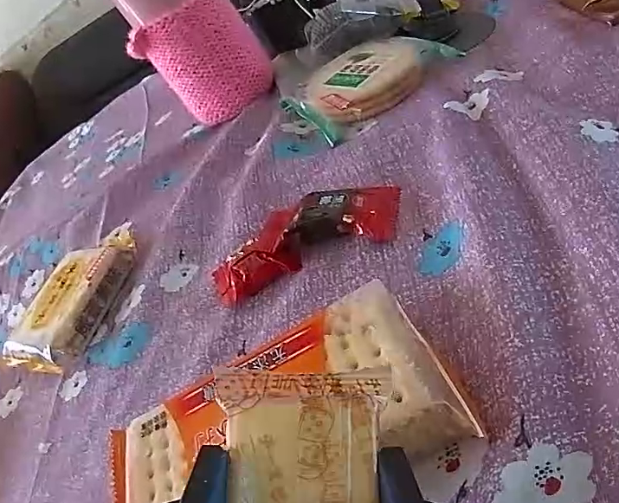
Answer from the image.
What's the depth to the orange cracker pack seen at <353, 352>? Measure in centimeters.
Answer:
16.0 cm, roughly.
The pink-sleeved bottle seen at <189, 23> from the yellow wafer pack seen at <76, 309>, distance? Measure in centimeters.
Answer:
~22.2 cm
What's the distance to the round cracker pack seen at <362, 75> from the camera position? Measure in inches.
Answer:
About 12.4 in from the camera.
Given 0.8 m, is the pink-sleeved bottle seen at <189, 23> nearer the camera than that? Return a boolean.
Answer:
True
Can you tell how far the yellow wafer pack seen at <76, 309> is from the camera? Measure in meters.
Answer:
Around 0.277 m.
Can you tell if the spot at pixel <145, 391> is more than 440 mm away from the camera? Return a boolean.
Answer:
False
